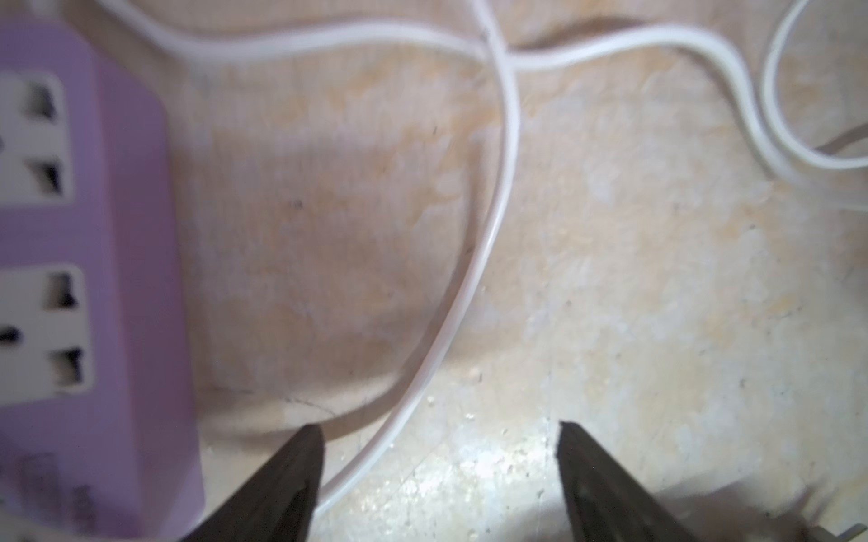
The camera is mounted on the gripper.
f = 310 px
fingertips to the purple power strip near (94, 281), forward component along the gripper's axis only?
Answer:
Something like 1.3 centimeters.
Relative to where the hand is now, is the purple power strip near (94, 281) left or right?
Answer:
Hmm, left.
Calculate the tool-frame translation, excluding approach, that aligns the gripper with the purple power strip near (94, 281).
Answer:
Shift 9.8 centimeters left and 4.6 centimeters up.
